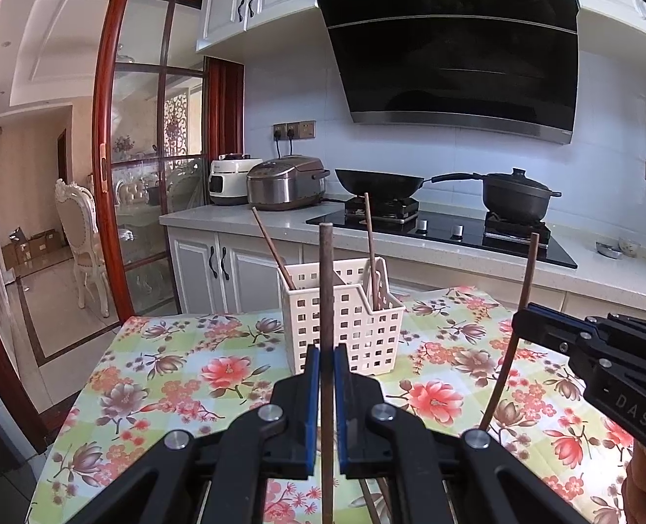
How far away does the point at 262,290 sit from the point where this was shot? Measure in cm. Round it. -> 104 cm.
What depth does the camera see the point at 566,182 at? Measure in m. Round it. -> 0.89 m.
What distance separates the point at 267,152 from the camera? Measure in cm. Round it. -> 156 cm.
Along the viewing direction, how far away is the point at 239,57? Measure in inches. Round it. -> 53 in.
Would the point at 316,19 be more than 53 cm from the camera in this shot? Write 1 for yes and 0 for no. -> 1
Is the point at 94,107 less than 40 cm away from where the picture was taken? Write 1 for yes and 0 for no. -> 0
